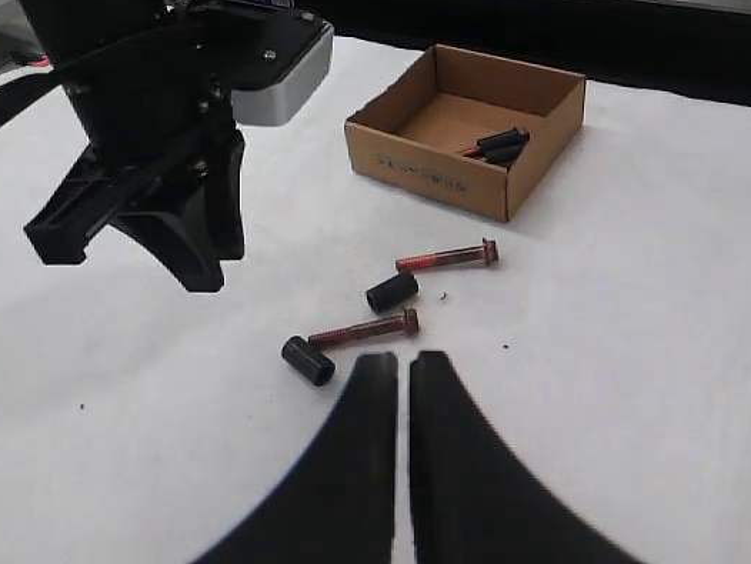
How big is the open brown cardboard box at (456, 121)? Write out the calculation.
Physical size ≈ 16.3 cm
Edge pixels: (378, 96), (560, 155)
Size in the image = √((560 - 378)² + (155 - 96)²) = 191 px
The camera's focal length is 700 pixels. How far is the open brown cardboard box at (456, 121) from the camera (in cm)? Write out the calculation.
Depth = focal length × physical size / size in the image = 700 × 16.3 / 191 = 59.7 cm
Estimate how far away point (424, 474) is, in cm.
7.8
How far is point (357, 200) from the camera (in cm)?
57.4
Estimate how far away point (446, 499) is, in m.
0.072
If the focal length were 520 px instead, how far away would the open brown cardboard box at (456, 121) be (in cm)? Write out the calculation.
Depth = focal length × physical size / size in the image = 520 × 16.3 / 191 = 44.4 cm
